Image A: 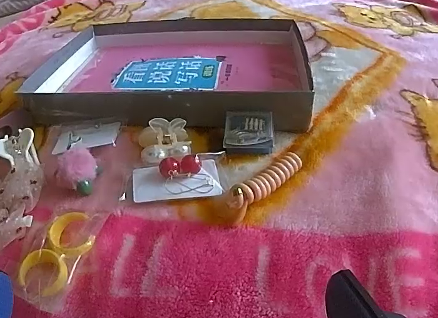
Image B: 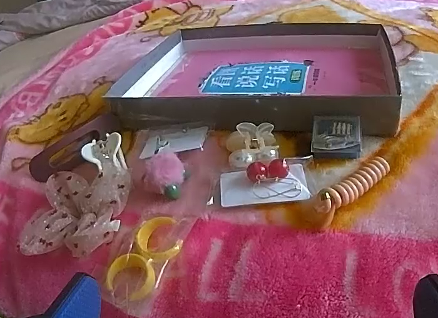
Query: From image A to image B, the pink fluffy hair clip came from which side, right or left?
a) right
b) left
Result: b
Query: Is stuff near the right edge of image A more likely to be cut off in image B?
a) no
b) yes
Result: b
